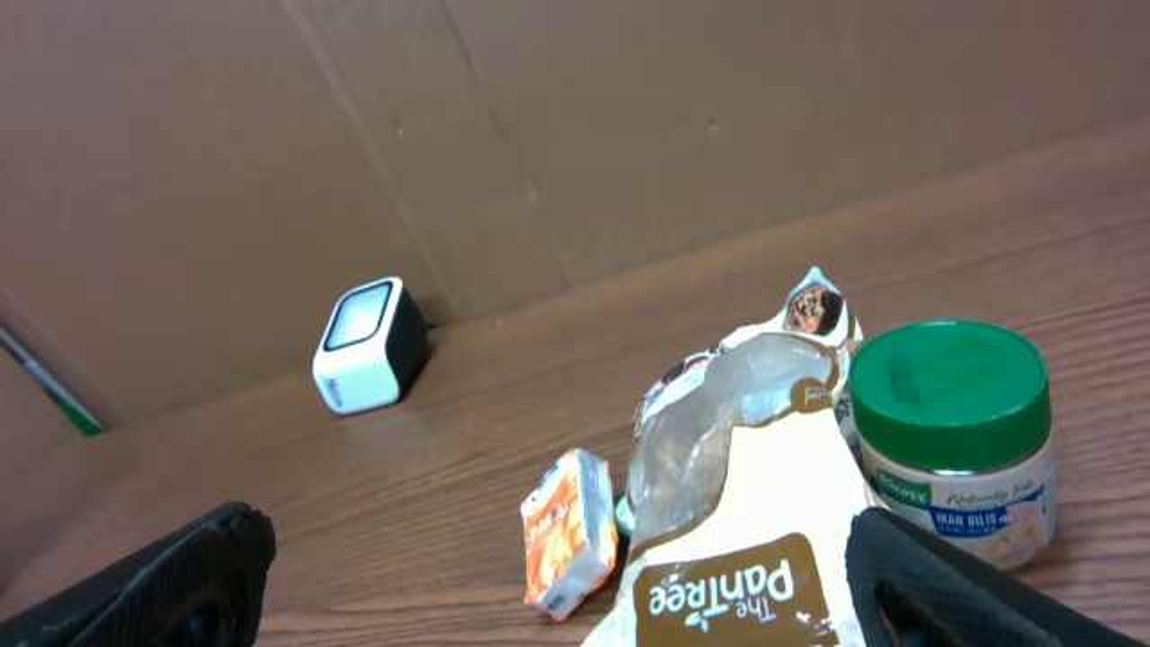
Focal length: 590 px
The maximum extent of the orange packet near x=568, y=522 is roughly 81 millimeters.
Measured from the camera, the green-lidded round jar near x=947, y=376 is 221 millimeters away.
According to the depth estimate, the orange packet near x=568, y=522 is 294 millimeters from the camera.
